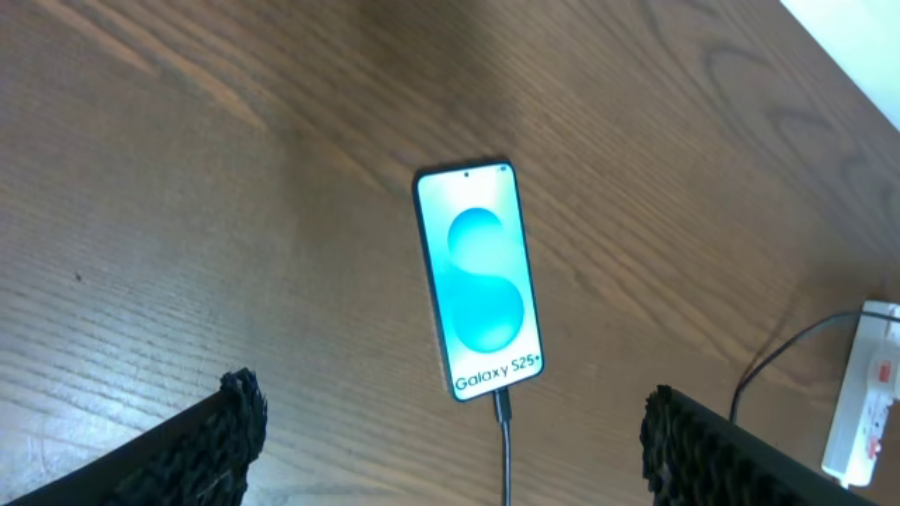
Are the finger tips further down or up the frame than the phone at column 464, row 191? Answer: Down.
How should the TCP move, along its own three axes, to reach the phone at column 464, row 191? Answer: Right 8 mm, down 25 mm and forward 221 mm.
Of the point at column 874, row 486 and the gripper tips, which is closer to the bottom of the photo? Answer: The point at column 874, row 486.
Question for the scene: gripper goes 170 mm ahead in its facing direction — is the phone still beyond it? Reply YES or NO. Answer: YES.
